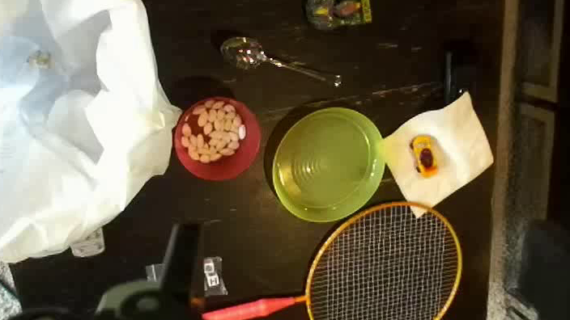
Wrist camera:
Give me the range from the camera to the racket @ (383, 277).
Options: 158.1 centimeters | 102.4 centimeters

102.4 centimeters

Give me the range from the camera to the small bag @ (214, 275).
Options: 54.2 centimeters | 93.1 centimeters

93.1 centimeters

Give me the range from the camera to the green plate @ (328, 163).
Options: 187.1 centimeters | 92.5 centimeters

92.5 centimeters

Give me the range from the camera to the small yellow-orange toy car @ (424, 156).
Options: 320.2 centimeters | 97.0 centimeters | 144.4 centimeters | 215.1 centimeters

97.0 centimeters

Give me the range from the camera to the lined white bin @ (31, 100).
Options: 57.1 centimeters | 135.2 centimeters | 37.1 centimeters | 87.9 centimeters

57.1 centimeters

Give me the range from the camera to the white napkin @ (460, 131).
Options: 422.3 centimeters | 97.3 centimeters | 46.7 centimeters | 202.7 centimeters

97.3 centimeters

